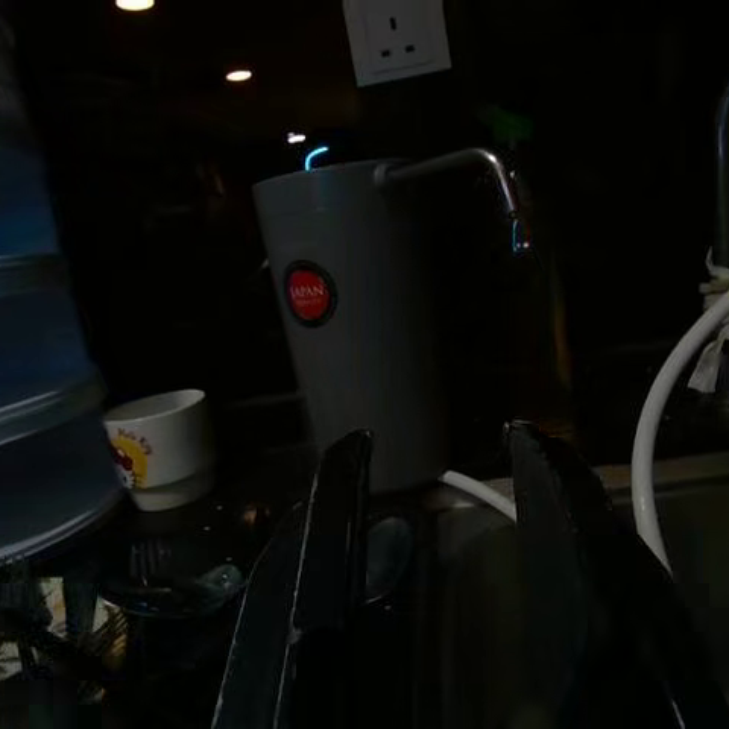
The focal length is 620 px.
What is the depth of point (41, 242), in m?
0.521
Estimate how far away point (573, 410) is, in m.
0.514
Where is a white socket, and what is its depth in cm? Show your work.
Position in the image: (394, 37)
Endpoints: (350, 44), (446, 28)
Size in pixels = √((446 - 350)² + (44 - 28)²) = 97 px
Real size ≈ 8.0 cm
Distance from the camera = focal length × real size / size in pixels = 620 × 8.0 / 97 = 51.1 cm
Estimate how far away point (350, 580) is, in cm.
7.0
